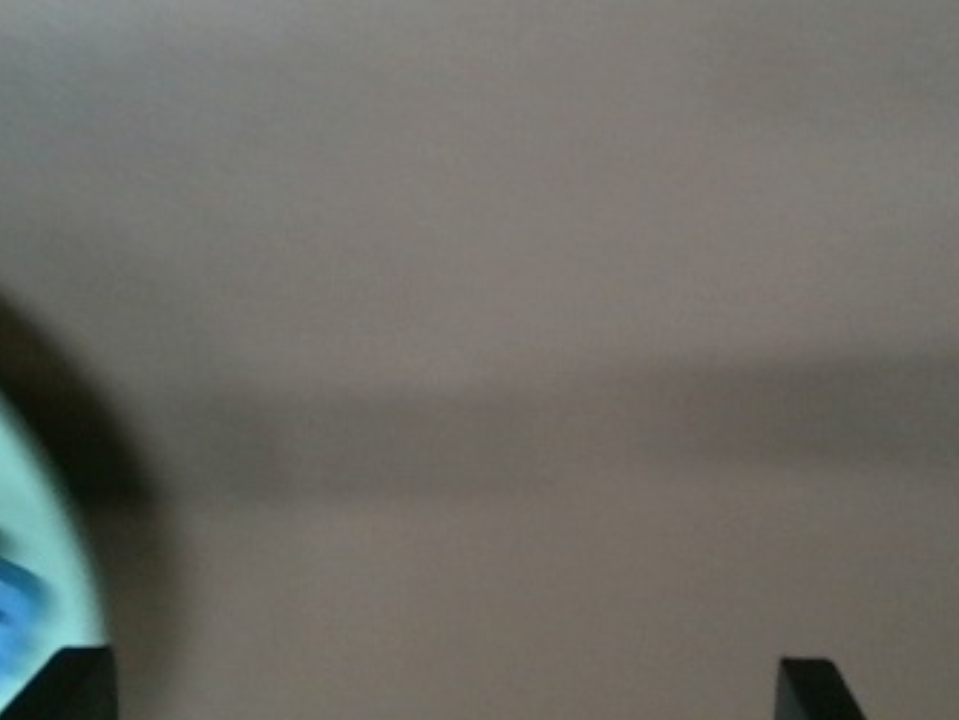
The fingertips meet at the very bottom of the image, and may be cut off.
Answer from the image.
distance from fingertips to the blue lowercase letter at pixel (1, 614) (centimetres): 19.7
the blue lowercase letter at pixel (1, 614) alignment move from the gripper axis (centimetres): left: 13.3, down: 4.0
